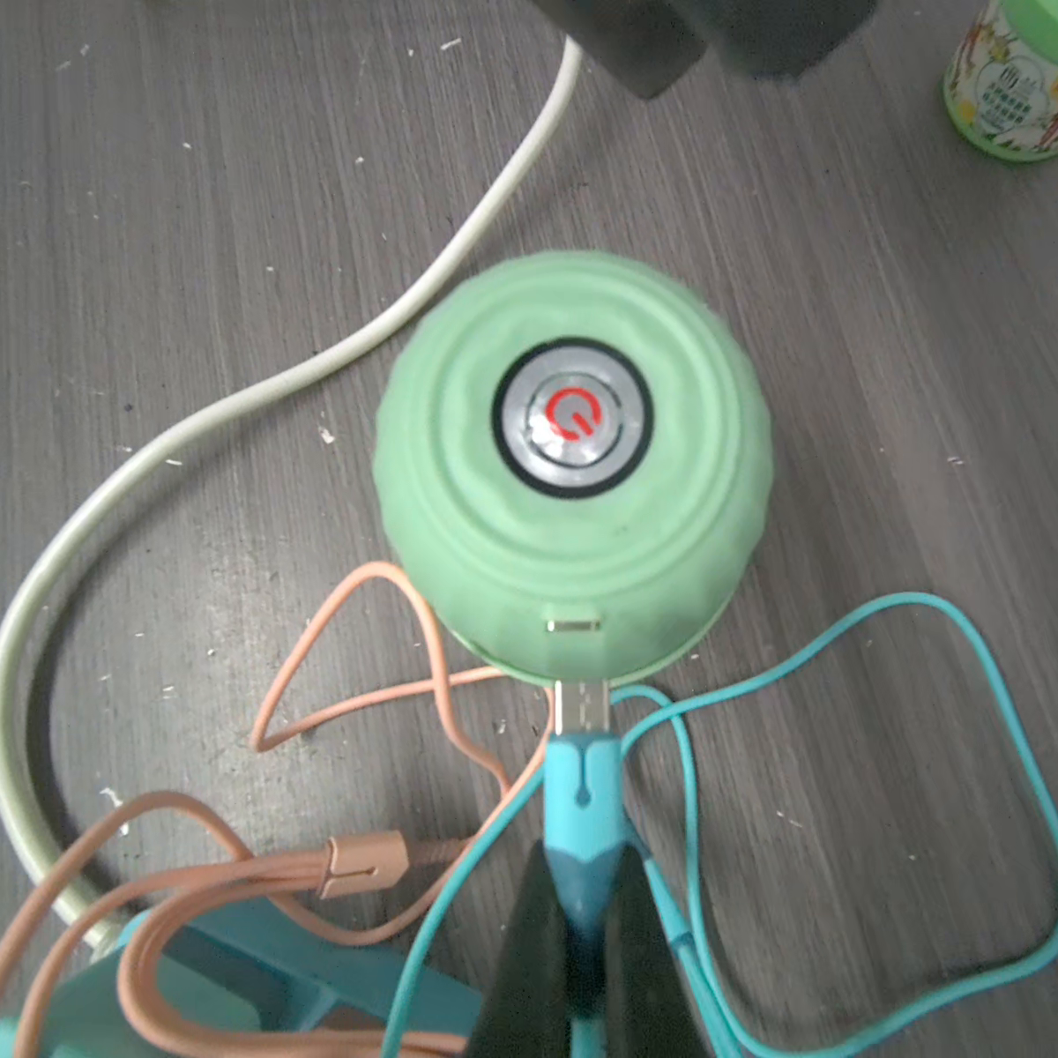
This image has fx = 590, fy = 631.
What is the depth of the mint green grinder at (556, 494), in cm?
10.3
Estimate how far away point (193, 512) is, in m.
0.213
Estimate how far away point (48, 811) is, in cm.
19.2
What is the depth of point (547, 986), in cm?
6.6
